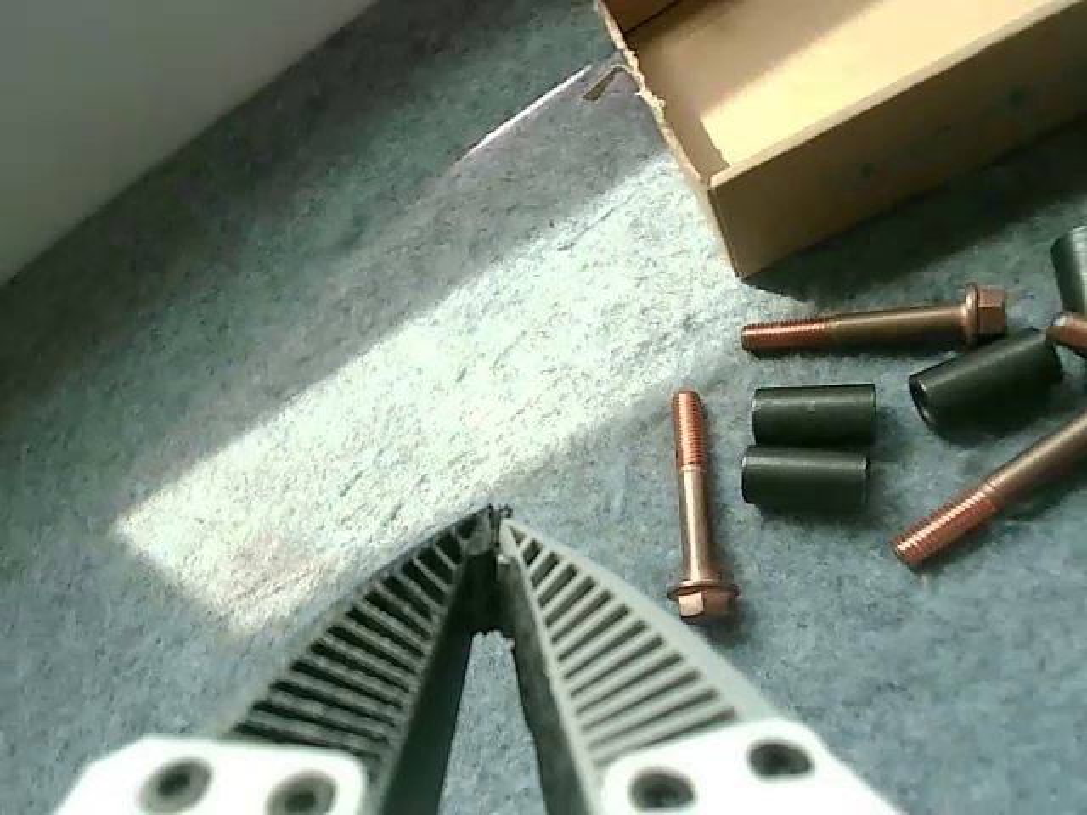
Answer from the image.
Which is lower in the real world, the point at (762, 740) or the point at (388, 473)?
the point at (388, 473)
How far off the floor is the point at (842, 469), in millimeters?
16 millimetres
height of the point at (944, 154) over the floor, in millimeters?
16 millimetres
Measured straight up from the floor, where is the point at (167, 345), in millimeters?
0 millimetres
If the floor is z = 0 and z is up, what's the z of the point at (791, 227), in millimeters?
18 millimetres
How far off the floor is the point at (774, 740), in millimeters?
149 millimetres
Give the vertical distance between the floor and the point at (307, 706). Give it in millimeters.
162 millimetres
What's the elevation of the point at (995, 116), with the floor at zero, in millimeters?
22 millimetres
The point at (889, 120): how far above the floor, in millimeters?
43 millimetres
